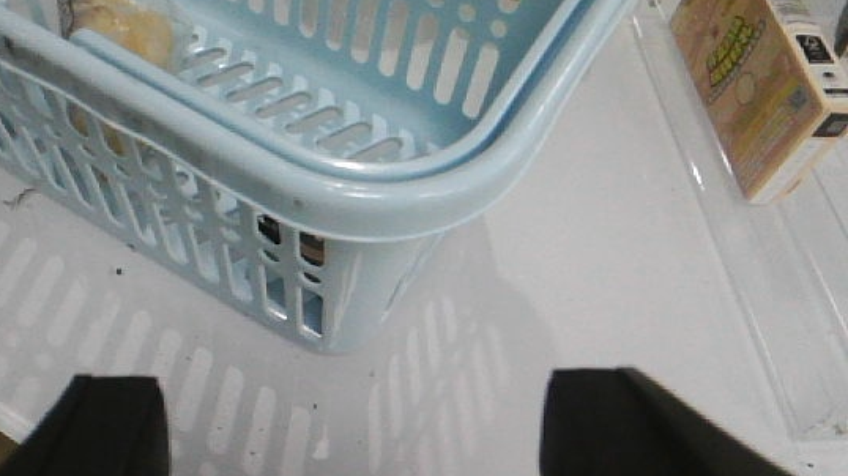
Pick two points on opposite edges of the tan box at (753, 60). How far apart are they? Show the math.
Actual size: about 8.2 cm
Edge pixels: (699, 90), (818, 25)
Size in the image = sqrt((818 - 699)^2 + (90 - 25)^2) = 136 px
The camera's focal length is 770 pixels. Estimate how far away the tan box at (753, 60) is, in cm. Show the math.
Depth = focal length * actual size / size in the image = 770 * 8.2 / 136 = 46.4 cm
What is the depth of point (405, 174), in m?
0.22
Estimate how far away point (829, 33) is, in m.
0.43
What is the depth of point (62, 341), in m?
0.39
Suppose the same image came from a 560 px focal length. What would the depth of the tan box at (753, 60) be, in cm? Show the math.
Depth = focal length * actual size / size in the image = 560 * 8.2 / 136 = 33.8 cm
